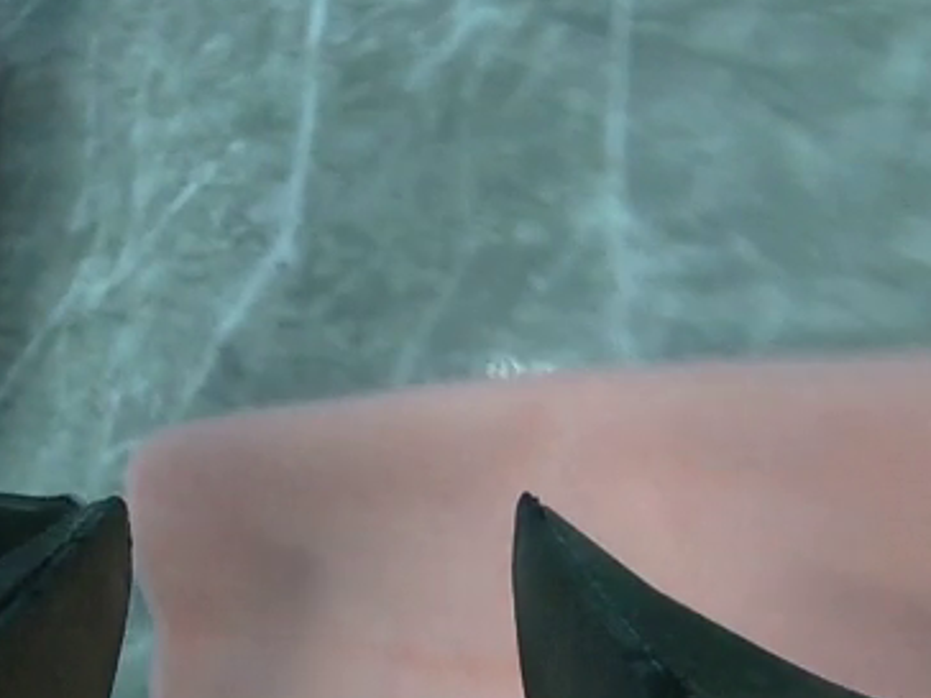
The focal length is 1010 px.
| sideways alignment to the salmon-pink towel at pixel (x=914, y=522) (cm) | 11 to the right |
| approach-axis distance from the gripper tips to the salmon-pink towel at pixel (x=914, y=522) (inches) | 1 |
